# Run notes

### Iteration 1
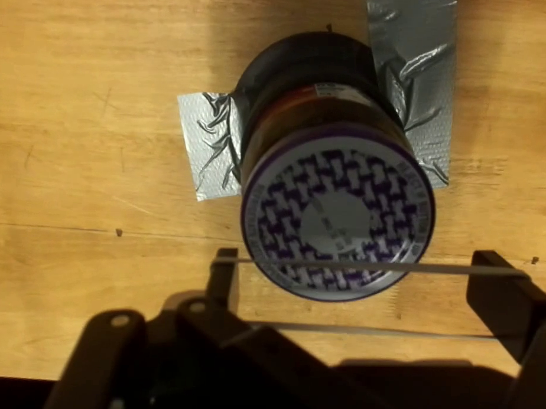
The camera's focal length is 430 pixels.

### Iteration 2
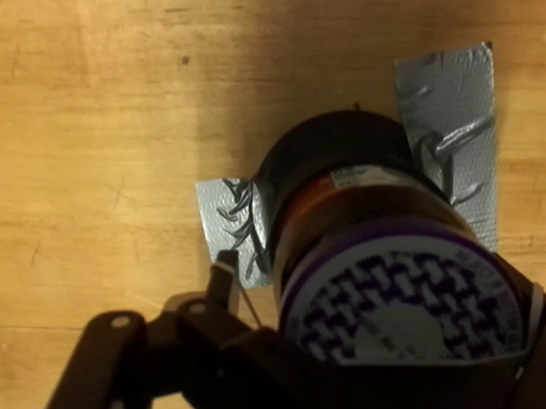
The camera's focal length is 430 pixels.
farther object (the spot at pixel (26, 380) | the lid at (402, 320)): the spot at pixel (26, 380)
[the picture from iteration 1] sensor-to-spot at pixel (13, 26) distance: 250 millimetres
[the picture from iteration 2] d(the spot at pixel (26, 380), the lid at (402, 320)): 278 millimetres
